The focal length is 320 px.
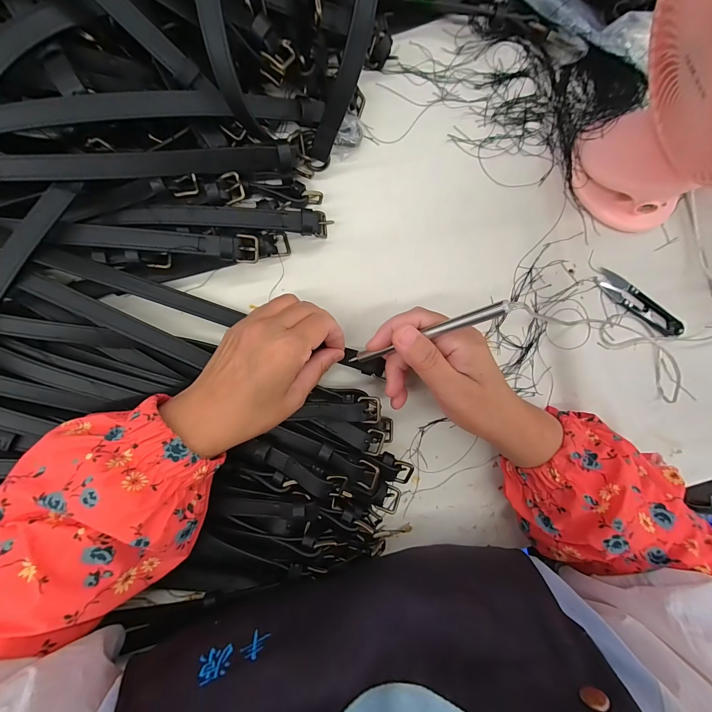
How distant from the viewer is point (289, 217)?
0.868 ft

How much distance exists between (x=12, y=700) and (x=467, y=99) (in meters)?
0.515

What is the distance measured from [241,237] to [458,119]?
22.5cm

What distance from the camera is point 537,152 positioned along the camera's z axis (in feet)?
0.960

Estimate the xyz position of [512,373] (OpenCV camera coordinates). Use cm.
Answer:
(15.2, 1.7, 31.4)

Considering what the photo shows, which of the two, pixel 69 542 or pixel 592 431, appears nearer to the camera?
pixel 69 542

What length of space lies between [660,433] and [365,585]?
332mm

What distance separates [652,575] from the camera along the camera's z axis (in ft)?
0.798

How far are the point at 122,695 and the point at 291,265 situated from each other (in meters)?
0.291

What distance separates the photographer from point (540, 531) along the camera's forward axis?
271 mm

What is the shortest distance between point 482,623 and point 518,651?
2.1 cm

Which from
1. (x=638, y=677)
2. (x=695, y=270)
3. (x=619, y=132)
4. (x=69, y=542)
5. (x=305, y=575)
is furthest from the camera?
(x=695, y=270)

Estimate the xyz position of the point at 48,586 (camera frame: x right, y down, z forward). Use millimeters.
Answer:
(-180, 135, 189)

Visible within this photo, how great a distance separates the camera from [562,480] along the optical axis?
0.249 m

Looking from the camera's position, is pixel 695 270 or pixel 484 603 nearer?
pixel 484 603

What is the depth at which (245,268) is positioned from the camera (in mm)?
286

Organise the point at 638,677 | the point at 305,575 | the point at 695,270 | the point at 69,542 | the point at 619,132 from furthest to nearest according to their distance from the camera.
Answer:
the point at 695,270 → the point at 619,132 → the point at 305,575 → the point at 69,542 → the point at 638,677

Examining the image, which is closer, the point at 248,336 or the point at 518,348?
the point at 248,336

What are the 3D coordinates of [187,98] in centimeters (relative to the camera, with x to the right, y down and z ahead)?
(-12.0, -18.4, 23.1)

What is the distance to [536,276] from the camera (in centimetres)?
30.5

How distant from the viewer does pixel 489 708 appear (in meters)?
0.158

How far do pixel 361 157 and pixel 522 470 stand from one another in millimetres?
304

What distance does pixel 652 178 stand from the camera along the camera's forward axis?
0.894 ft
